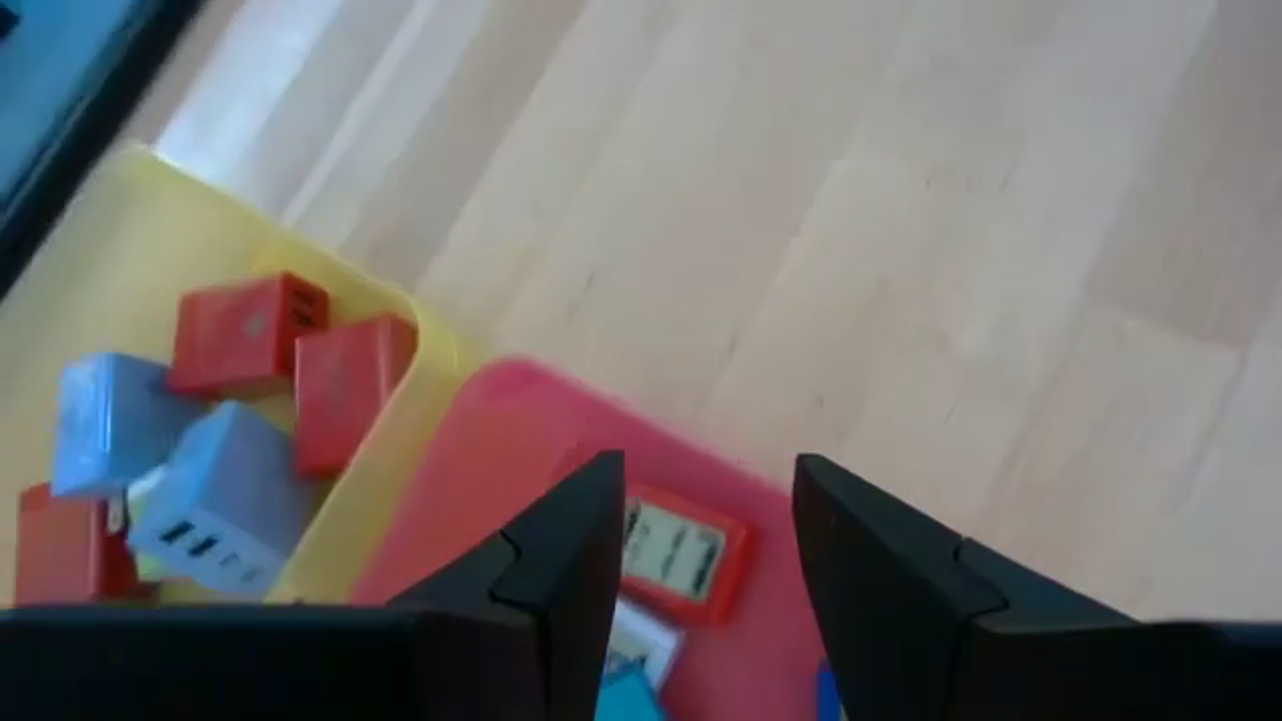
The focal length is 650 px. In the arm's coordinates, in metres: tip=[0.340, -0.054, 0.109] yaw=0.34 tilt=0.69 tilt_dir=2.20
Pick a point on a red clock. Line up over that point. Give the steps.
Red clock: pixel (688, 543)
Where the gripper would land: (757, 523)
Gap right in the picture ≈ -0.022 m
Gap up in the picture ≈ -0.006 m
Picture right, in the arm's axes = (cos(yaw), sin(yaw)) = (cos(0.34), sin(0.34)) = (0.943, 0.333)
Picture up, in the arm's axes = (-sin(yaw), cos(yaw)) = (-0.333, 0.943)
Move = gap right · picture right + gap up · picture up = -0.022 · (0.943, 0.333) + (-0.006) · (-0.333, 0.943) = (-0.019, -0.013) m
Goal = tip + move = (0.340, -0.054) + (-0.019, -0.013) = (0.321, -0.067) m
Distance to move = √((-0.019)² + (-0.013)²) = 0.023 m
Already lined up (within 0.02 m)? 0.023 ≥ 0.02, so no
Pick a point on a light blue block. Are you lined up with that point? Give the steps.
Light blue block: pixel (127, 419)
Where the gripper would land: (757, 523)
Gap right in the picture ≈ -0.239 m
Gap up in the picture ≈ 0.042 m
Picture right, in the arm's axes = (cos(yaw), sin(yaw)) = (cos(0.34), sin(0.34)) = (0.943, 0.333)
Picture up, in the arm's axes = (-sin(yaw), cos(yaw)) = (-0.333, 0.943)
Move = gap right · picture right + gap up · picture up = -0.239 · (0.943, 0.333) + 0.042 · (-0.333, 0.943) = (-0.239, -0.040) m
Goal = tip + move = (0.340, -0.054) + (-0.239, -0.040) = (0.101, -0.094) m
Distance to move = √((-0.239)² + (-0.040)²) = 0.242 m
Lined up (within 0.02 m)? 0.242 ≥ 0.02, so no
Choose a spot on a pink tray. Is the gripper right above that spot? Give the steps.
Pink tray: pixel (527, 423)
Where the gripper would land: (757, 523)
Gap right in the picture ≈ -0.073 m
Gap up in the picture ≈ 0.033 m
Picture right, in the arm's axes = (cos(yaw), sin(yaw)) = (cos(0.34), sin(0.34)) = (0.943, 0.333)
Picture up, in the arm's axes = (-sin(yaw), cos(yaw)) = (-0.333, 0.943)
Move = gap right · picture right + gap up · picture up = -0.073 · (0.943, 0.333) + 0.033 · (-0.333, 0.943) = (-0.080, 0.007) m
Goal = tip + move = (0.340, -0.054) + (-0.080, 0.007) = (0.260, -0.047) m
Distance to move = √((-0.080)² + 0.007²) = 0.080 m
Lined up (within 0.02 m)? 0.080 ≥ 0.02, so no
